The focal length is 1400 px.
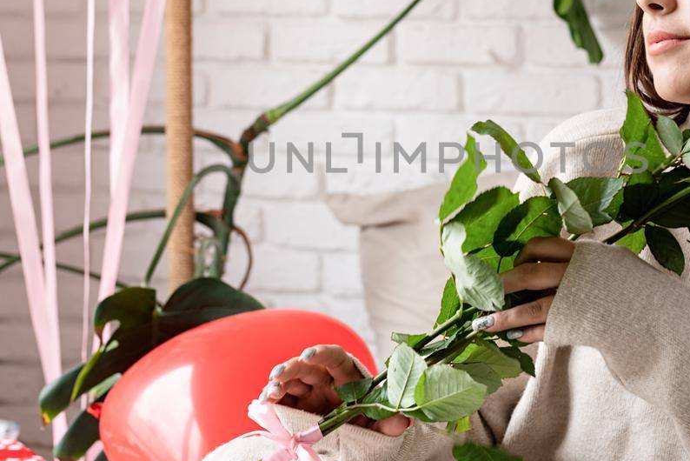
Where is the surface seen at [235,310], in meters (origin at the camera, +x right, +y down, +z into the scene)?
(-0.16, 0.12, 2.07)

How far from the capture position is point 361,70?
2.66 meters

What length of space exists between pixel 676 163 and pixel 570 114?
1.49m

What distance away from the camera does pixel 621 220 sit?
107 cm

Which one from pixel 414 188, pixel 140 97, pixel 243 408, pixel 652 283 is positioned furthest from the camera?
pixel 414 188

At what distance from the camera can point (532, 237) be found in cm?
109

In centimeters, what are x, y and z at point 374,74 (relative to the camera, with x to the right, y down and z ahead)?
(6, -30, 265)

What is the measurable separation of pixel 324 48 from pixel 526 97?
0.41 metres

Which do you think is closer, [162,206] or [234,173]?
[234,173]

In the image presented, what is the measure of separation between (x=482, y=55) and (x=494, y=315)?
5.05 feet

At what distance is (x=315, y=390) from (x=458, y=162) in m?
1.28

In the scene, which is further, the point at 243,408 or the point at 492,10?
the point at 492,10

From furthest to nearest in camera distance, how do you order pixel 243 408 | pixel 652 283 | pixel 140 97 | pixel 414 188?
pixel 414 188 → pixel 140 97 → pixel 243 408 → pixel 652 283

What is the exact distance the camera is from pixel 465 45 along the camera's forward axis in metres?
2.58

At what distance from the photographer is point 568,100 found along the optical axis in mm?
2517

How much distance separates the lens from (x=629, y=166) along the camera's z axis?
1.09m

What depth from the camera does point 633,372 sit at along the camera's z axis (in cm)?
114

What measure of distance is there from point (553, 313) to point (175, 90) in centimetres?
128

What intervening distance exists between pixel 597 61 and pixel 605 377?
3.21 ft

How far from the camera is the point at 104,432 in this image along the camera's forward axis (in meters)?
1.83

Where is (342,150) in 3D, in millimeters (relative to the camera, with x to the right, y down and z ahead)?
(-4, -153, 2704)

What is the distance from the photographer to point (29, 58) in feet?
9.77

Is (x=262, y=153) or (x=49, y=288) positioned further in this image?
(x=262, y=153)
